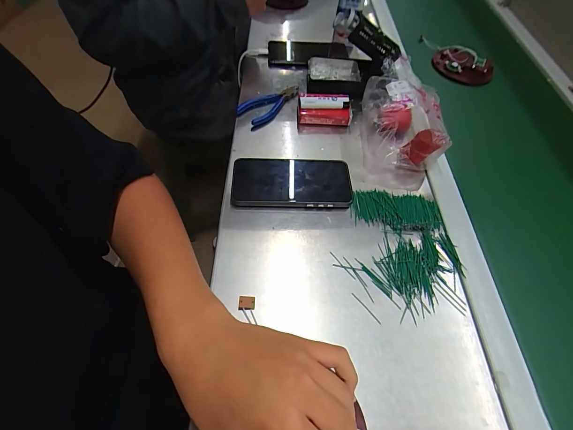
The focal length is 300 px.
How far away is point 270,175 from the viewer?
1.361ft

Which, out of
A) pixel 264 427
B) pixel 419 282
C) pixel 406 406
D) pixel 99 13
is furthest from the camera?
pixel 99 13

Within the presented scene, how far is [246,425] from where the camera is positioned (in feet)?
0.611

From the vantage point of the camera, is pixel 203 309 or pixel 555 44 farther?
pixel 555 44

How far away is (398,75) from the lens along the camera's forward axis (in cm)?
51.2

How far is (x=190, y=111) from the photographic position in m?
0.742

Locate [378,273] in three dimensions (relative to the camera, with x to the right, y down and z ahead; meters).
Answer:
(0.112, 0.071, 0.360)

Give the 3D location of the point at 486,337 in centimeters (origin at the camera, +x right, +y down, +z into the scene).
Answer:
(21.9, 13.4, 32.6)

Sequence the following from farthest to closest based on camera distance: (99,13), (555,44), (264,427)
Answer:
(555,44) > (99,13) > (264,427)

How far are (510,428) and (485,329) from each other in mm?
90

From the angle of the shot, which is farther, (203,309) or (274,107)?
(274,107)

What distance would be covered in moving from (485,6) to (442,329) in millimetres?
954

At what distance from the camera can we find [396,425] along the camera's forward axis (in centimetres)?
27.5

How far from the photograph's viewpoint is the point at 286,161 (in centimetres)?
43.1

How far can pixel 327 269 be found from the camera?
356mm

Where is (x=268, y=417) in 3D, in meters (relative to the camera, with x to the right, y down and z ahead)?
(-0.011, 0.123, 0.181)

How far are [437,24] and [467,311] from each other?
1176mm

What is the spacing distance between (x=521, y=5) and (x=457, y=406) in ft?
3.222

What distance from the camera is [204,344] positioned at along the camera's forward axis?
219 millimetres

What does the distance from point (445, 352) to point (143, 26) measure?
63.4 cm

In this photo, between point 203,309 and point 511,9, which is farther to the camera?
point 511,9

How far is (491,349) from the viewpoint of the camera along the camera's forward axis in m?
0.319

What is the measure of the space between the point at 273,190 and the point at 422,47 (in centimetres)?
56.6
